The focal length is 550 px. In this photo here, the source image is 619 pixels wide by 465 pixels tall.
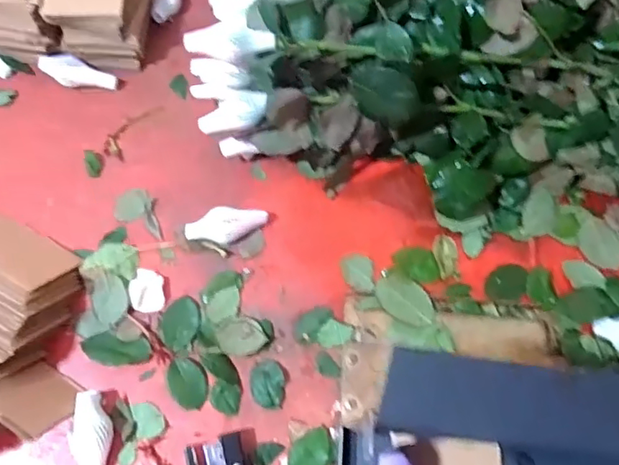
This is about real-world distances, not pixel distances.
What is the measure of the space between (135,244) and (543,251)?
0.417 m

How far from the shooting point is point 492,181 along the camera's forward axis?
0.567m

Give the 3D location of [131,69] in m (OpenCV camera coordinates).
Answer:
(-0.202, -0.185, 0.615)

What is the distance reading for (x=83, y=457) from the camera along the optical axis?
464 millimetres

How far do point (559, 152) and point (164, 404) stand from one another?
44.4 cm

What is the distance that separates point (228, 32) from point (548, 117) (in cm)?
32.2

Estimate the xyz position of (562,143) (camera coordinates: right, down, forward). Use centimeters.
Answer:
(24.7, -8.7, 54.0)

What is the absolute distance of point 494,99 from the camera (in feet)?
1.806

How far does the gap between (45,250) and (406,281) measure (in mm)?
373

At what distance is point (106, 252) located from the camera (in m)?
0.540

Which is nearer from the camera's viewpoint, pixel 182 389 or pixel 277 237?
pixel 182 389

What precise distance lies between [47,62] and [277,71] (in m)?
0.255

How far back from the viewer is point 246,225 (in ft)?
1.774

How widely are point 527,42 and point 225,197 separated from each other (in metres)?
0.329

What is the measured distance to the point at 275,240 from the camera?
0.560m

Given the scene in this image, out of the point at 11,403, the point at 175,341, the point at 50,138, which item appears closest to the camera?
the point at 11,403

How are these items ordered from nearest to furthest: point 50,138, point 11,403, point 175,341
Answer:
point 11,403
point 175,341
point 50,138

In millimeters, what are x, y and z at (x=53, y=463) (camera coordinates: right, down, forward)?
(-222, 200, 478)

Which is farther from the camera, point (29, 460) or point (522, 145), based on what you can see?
point (522, 145)

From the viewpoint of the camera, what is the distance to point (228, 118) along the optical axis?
0.540m

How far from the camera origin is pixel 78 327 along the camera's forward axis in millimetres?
517

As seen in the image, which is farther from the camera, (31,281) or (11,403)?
(31,281)

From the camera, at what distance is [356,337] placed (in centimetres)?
52.5
